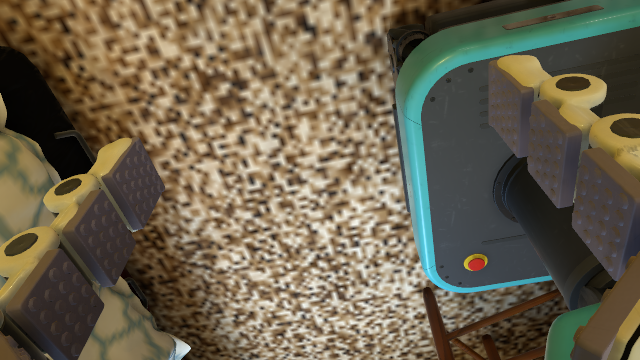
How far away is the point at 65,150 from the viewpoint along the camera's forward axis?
868 mm

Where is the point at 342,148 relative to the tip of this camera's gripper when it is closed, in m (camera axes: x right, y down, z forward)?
(0.054, -0.055, 0.857)

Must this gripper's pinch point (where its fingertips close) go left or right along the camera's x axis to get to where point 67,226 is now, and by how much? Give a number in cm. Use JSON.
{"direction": "left", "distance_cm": 6.2}

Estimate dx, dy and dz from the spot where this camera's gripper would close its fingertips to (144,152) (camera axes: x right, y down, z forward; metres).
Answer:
(-0.058, 0.008, 0.001)

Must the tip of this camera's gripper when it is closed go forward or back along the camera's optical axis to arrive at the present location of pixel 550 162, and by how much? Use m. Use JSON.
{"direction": "back", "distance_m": 0.041}

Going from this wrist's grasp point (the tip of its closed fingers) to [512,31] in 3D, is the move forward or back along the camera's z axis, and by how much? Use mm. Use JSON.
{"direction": "forward", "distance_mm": 492}

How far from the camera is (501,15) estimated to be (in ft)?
2.332

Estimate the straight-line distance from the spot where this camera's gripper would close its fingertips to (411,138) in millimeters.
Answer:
598

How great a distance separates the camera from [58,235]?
114mm

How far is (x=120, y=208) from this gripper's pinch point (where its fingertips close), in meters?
0.067

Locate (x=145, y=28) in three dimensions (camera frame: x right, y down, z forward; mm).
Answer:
(-337, -293, 843)

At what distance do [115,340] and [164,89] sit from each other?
0.501 m

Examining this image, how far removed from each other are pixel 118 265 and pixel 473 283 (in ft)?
2.971

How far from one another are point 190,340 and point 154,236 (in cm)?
45.0

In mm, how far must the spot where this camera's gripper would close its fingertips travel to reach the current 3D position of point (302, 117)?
820

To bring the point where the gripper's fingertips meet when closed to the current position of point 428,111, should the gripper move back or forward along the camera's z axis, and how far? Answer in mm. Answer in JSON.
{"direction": "forward", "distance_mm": 543}

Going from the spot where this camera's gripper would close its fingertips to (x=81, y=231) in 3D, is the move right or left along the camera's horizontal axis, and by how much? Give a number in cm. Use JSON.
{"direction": "left", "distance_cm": 5.9}

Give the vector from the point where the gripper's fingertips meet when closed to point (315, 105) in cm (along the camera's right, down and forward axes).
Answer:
(-0.8, -14.3, 79.4)

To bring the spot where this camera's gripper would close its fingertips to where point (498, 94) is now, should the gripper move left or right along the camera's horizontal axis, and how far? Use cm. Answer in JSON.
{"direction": "right", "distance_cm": 5.6}

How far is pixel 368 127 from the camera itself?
97.6 cm
